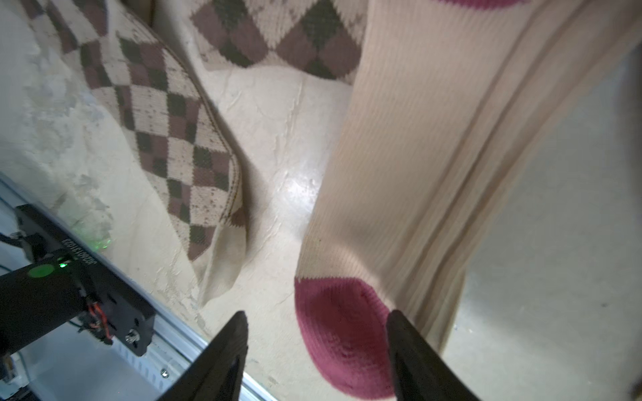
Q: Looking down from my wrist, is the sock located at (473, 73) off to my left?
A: no
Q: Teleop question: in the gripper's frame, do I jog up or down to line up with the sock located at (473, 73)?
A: up
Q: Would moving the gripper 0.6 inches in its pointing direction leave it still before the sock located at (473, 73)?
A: yes
